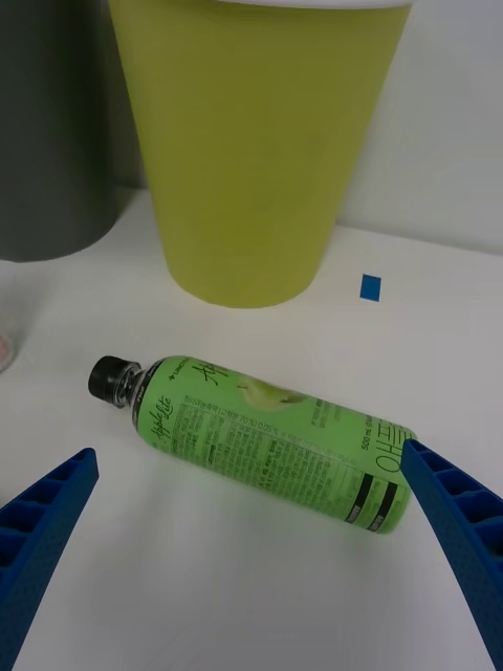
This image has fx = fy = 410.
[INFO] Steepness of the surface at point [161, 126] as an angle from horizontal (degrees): 82
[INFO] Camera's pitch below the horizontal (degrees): 48
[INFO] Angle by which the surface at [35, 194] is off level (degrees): 87
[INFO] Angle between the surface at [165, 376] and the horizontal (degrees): 12
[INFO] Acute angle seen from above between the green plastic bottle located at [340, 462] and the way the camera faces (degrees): 74
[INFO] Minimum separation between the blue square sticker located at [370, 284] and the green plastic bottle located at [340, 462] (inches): 7
